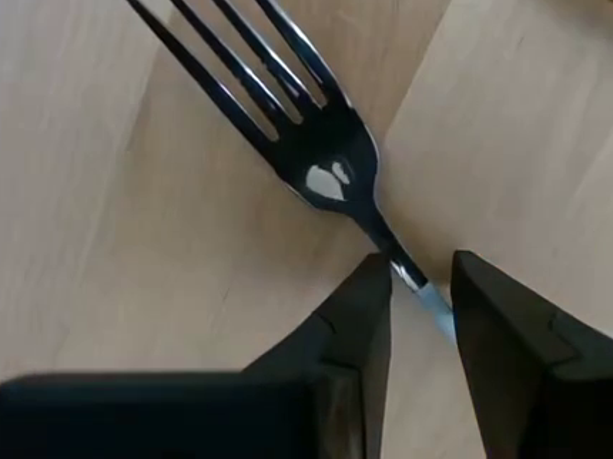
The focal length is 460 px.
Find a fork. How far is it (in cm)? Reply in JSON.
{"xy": [320, 157], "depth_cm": 8.7}
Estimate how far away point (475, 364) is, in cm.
8.6
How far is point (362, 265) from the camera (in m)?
0.094
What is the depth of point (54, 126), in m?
0.083
